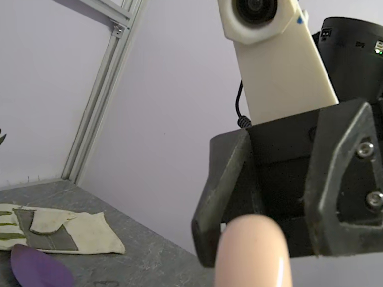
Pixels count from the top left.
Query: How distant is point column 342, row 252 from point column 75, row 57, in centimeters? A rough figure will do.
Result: Roughly 76 cm in a straight line.
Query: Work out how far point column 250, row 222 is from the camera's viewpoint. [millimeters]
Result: That's 86 mm.
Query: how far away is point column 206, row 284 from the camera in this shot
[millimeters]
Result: The depth is 654 mm.
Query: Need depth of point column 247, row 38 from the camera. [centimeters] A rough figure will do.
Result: The depth is 17 cm.
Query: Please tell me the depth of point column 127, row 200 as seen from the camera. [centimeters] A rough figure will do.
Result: It's 87 cm away.
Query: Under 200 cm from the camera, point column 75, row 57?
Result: yes
